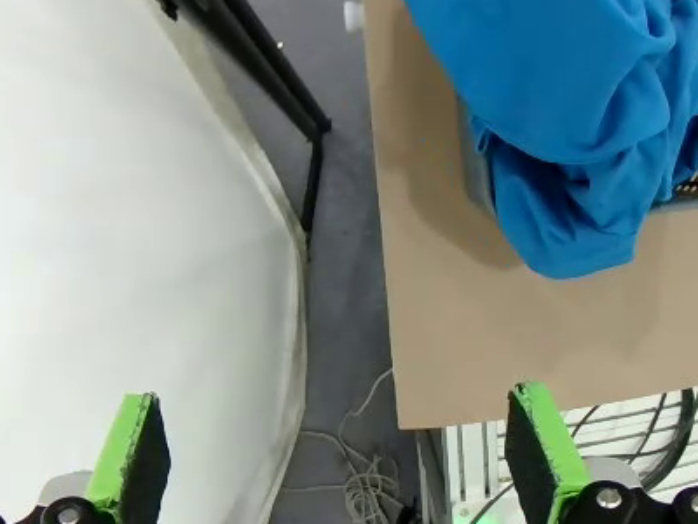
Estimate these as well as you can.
> Say the depth of the spot at (241, 208).
1.091 m
> Looking at this photo, what's the depth of the spot at (562, 75)?
0.288 m
> Estimate depth: the spot at (407, 53).
0.528 m
> At what distance from the camera does the spot at (185, 182) appear?
0.874 m
